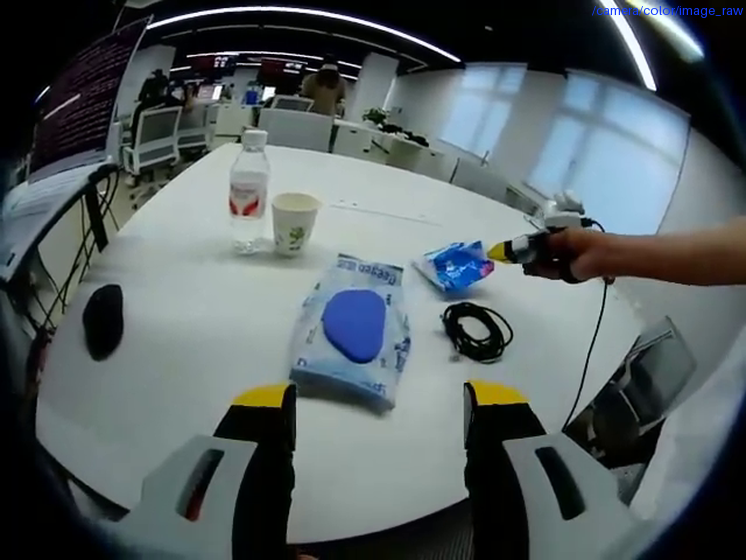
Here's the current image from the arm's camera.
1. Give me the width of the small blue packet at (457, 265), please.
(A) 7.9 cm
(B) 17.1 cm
A
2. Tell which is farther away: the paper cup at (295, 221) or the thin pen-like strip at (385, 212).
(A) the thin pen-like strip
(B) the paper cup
A
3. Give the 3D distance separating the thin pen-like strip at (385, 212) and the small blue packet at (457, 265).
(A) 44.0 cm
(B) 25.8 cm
B
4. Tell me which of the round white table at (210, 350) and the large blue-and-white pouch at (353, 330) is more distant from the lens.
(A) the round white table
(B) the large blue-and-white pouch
B
